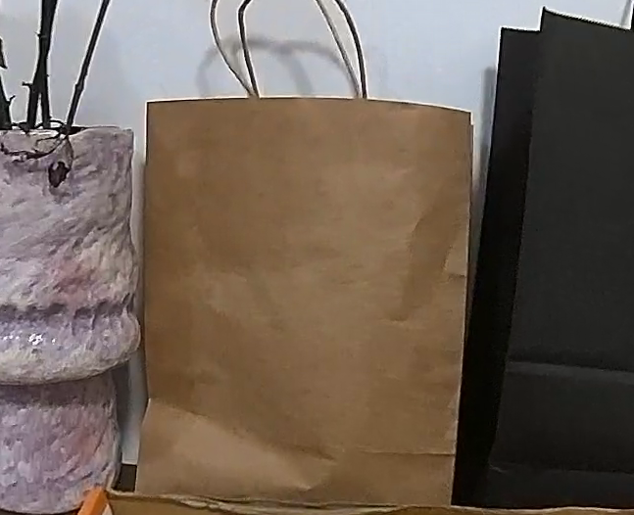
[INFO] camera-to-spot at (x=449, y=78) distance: 48 centimeters
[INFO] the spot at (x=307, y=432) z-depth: 44 centimeters
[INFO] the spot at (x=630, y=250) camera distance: 39 centimeters
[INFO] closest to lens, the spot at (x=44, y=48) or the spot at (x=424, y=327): the spot at (x=44, y=48)
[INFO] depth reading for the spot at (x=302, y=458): 44 centimeters
